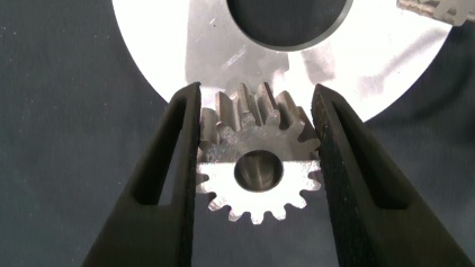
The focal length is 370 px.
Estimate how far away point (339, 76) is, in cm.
15.6
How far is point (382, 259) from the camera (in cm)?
6.8
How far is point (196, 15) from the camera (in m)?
0.14
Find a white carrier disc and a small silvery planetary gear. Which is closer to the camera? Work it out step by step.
White carrier disc: at (180, 7), depth ≈ 14.0 cm
Small silvery planetary gear: at (257, 170), depth ≈ 11.6 cm
Compare the depths: 11.6 < 14.0
Answer: small silvery planetary gear
